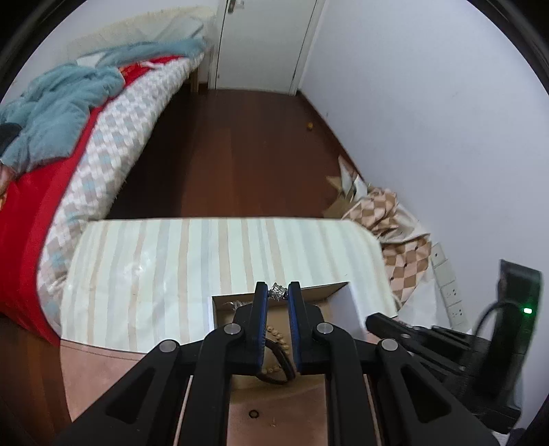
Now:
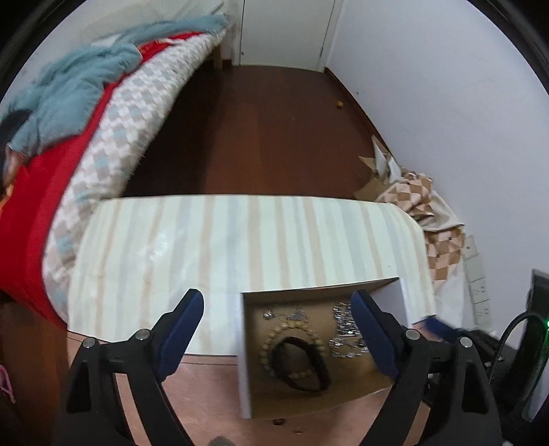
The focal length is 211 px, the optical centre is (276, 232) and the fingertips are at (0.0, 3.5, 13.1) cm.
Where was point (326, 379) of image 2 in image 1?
[291, 373]
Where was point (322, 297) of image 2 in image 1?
[283, 303]
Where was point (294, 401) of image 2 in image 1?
[264, 391]
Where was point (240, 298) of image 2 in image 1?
[212, 305]
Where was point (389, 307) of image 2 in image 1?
[342, 309]
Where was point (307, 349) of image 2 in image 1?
[273, 347]
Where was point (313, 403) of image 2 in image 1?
[280, 391]
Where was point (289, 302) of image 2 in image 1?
[254, 307]
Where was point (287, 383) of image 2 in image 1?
[257, 377]
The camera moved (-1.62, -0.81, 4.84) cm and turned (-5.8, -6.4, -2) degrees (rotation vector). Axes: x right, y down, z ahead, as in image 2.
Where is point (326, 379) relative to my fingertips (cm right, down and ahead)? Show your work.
Same point in image 1: (291, 373)
Lens distortion: too large to triangulate
Depth by eye ≈ 18.2 cm
Right of the camera ≈ 5.4 cm
Down from the camera ≈ 15.9 cm
Offset = (right, down, depth) - fingertips = (5.4, 15.9, 18.2) - (0.0, 3.5, 13.1) = (5.4, 12.4, 5.1) cm
Between the fingers? no
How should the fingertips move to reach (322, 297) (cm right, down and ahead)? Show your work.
Same point in image 1: (283, 303)
Lens distortion: too large to triangulate
Depth by eye ≈ 23.7 cm
Right of the camera ≈ 5.5 cm
Down from the camera ≈ 7.7 cm
Offset = (right, down, depth) - fingertips = (5.5, 7.7, 23.7) - (0.0, 3.5, 13.1) = (5.5, 4.2, 10.6) cm
Between the fingers? no
